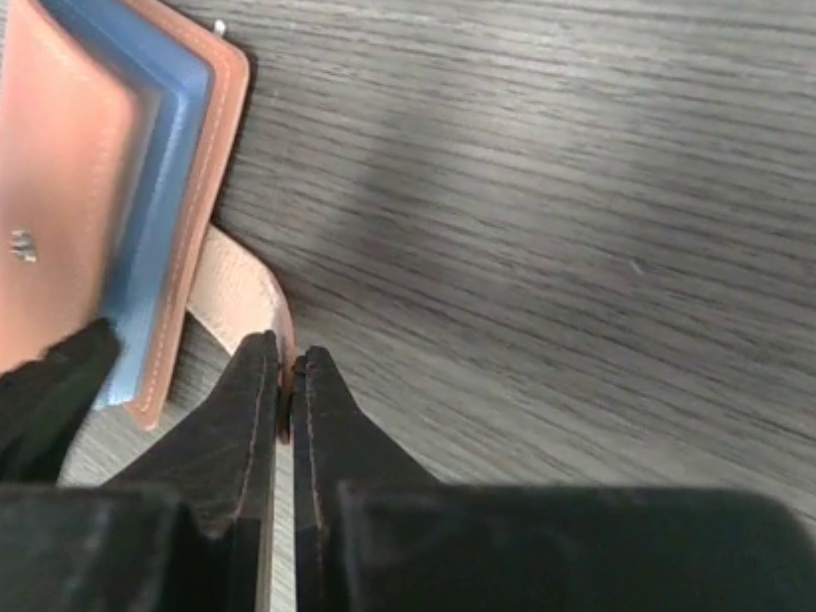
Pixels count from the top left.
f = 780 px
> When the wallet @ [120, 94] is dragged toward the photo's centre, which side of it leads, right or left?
right
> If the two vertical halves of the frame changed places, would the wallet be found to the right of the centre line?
yes
